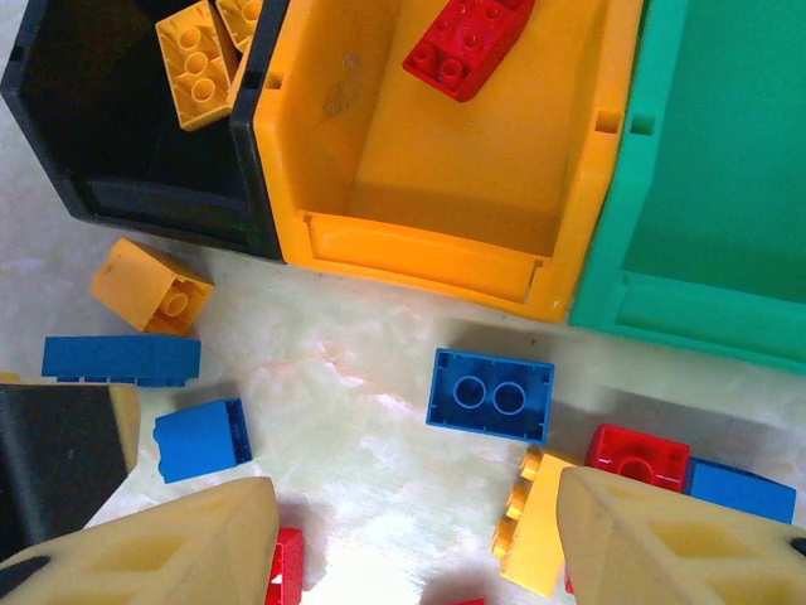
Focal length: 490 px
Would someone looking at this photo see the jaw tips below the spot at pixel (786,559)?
no
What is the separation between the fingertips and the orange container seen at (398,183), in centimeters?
roughly 17.4 centimeters
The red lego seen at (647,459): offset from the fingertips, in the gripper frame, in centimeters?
right: 9.0 centimeters, down: 5.9 centimeters, forward: 7.4 centimeters
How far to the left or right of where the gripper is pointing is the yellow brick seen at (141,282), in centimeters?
left: 12.6 centimeters
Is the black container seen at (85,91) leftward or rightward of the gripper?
left
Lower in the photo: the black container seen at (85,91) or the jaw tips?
the jaw tips
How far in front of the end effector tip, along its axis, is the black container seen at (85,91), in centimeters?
roughly 17.8 centimeters
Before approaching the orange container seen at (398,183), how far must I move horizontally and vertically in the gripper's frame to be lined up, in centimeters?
left: 0.6 centimeters, up: 2.5 centimeters
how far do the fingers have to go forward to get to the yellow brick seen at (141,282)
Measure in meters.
roughly 0.143 meters
